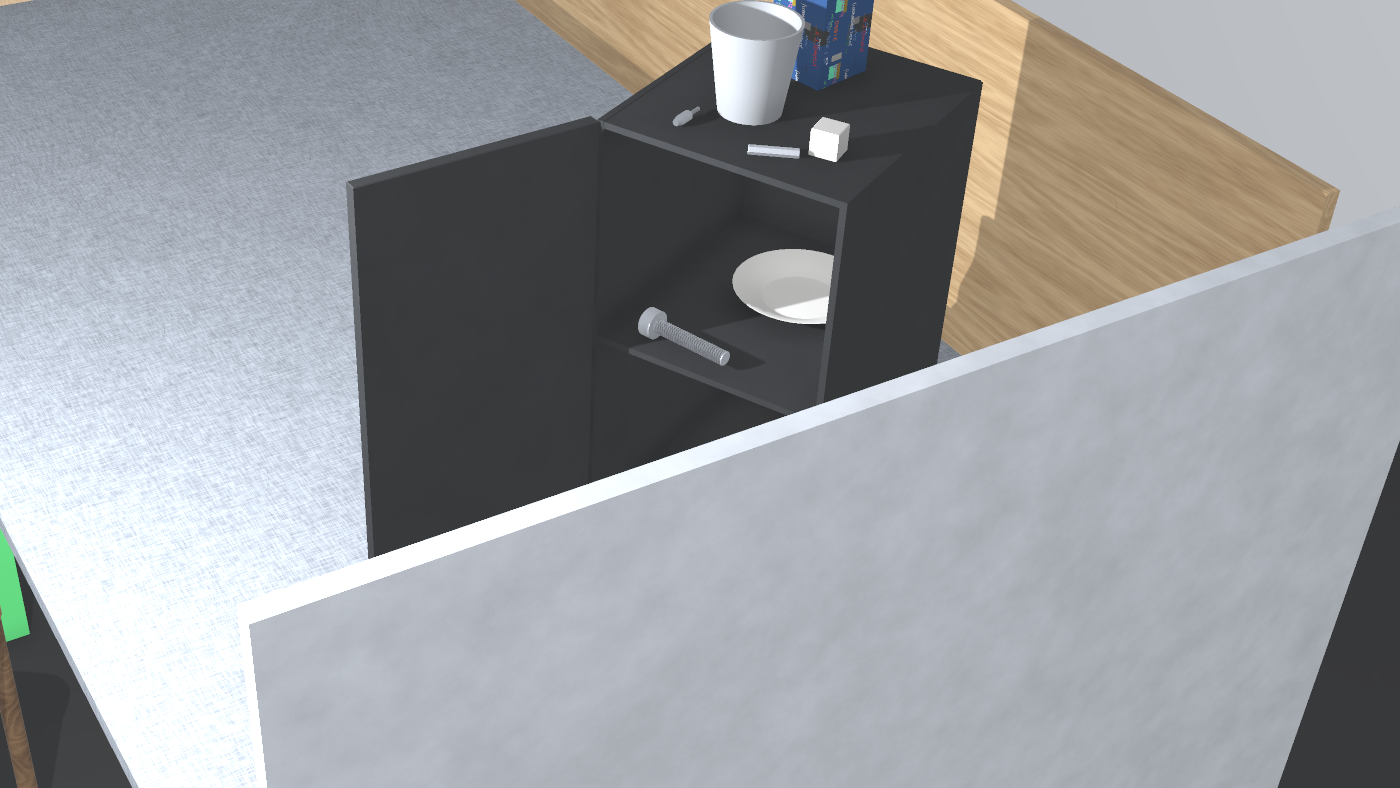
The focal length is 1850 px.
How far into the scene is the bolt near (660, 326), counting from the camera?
1.88 meters or so.
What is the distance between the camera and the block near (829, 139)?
Around 1.70 meters.
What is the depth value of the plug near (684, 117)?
Close to 1.75 meters.
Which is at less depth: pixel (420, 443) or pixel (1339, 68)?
Pixel (420, 443) sits closer.
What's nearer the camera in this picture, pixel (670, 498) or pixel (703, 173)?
Pixel (670, 498).
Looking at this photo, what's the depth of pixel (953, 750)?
Somewhere near 1.65 meters.
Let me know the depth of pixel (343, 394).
Its depth is about 2.21 meters.
